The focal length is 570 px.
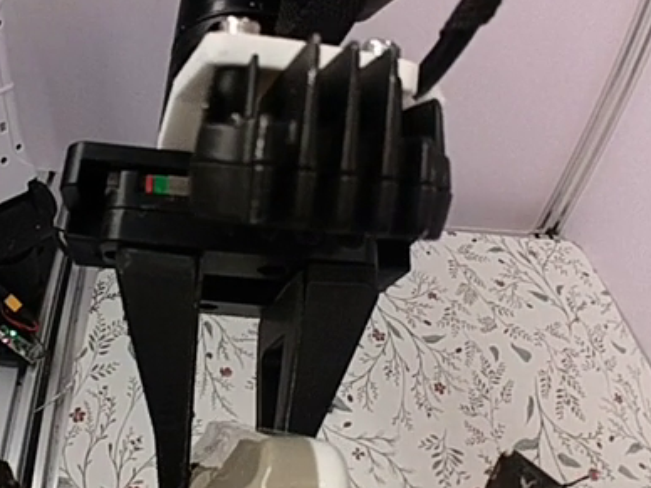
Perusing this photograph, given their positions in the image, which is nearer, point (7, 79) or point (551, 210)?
point (7, 79)

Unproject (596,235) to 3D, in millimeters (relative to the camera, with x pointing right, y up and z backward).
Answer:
(420, 7, -823)

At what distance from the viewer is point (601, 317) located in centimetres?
73.9

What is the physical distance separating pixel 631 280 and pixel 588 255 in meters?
0.11

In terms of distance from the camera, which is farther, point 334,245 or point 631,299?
point 631,299

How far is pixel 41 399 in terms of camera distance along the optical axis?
46.5cm

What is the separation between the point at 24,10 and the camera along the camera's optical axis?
21.73 inches

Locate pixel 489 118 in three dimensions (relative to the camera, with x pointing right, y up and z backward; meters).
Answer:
(0.232, 0.172, -0.769)

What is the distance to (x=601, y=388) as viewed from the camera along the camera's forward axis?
64.0 centimetres

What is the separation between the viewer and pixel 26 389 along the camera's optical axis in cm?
46.6

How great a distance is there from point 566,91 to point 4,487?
0.83m

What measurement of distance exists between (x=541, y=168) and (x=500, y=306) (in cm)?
26.2

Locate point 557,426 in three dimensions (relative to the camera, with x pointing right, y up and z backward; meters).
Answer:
(0.261, -0.203, -0.584)

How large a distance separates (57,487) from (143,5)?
507 millimetres

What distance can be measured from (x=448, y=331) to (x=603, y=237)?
1.096 ft

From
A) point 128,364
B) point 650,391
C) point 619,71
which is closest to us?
point 128,364

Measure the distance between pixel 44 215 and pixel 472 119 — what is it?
0.56 m

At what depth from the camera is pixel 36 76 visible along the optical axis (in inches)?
24.00

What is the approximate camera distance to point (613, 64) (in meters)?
0.74

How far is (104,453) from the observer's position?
44.6cm

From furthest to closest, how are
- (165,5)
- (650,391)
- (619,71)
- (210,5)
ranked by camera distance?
1. (619,71)
2. (650,391)
3. (165,5)
4. (210,5)

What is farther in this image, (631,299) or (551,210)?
(551,210)

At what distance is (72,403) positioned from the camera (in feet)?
1.55
